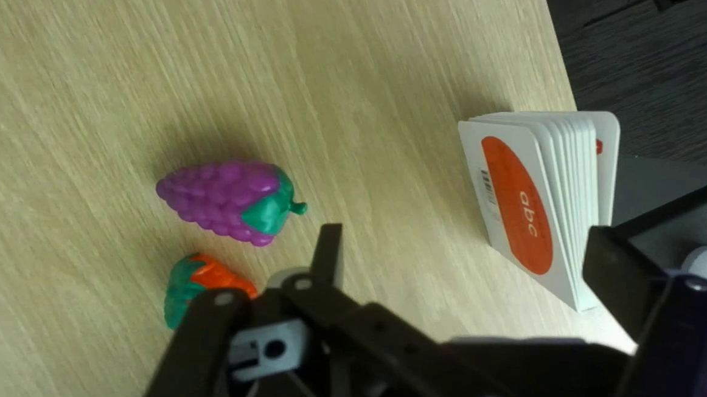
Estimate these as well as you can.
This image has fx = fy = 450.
Suppose a fan blew on the book from the side that faces away from the centre of the picture. Which way would it get pushed, left or right?
Answer: left
If a person has spotted the book, is looking leftward in the picture the right advice for finding the purple toy fruit near <230, 196>?
Answer: yes
